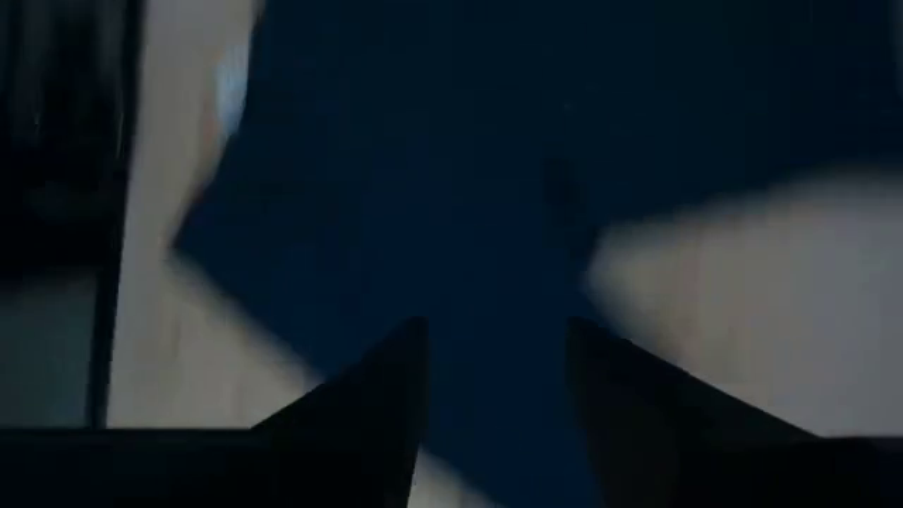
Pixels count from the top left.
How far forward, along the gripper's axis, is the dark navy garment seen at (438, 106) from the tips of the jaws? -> roughly 0.141 meters
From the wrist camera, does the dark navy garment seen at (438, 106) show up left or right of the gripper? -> left
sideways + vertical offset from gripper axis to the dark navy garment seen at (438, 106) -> 0.017 meters left, then 0.046 meters up
